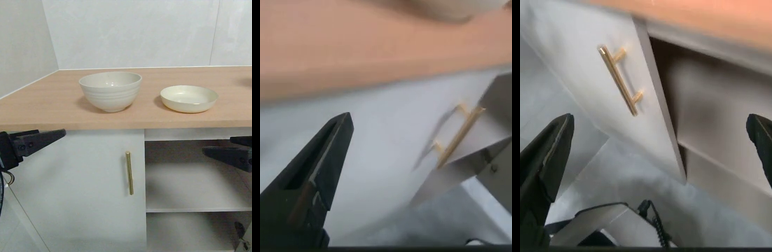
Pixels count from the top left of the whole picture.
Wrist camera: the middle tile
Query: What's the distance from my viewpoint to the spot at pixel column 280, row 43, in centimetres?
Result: 15.9
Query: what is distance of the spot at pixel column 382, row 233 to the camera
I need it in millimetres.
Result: 836
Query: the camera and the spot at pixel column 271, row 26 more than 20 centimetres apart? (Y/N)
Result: N
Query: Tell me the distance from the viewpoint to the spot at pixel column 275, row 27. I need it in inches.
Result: 6.5
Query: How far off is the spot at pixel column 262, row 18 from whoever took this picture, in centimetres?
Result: 16.6
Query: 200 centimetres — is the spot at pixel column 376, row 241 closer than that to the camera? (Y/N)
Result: Y
